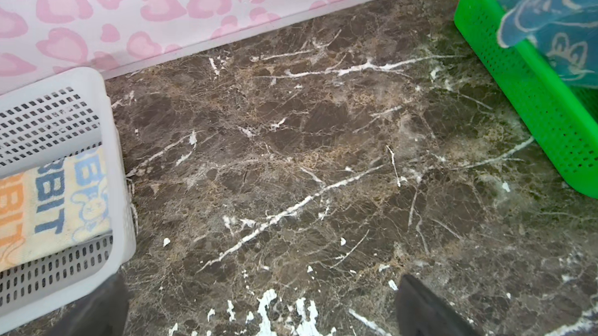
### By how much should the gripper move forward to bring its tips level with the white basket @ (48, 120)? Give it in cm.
About 31.1 centimeters, forward only.

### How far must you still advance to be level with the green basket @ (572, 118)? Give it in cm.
19.6 centimeters from the fingertips.

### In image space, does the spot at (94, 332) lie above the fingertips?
No.

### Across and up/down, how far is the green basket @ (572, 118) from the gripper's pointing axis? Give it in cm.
To center the green basket @ (572, 118) on the tool axis, the gripper moves 32.5 centimeters right and 2.9 centimeters down.

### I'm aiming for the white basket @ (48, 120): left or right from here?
Left, judging by the image.

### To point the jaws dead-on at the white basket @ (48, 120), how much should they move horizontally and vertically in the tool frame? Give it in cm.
It's 29.8 centimeters left and 8.0 centimeters down in the gripper's frame.

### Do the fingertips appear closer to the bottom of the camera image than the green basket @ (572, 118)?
Yes.

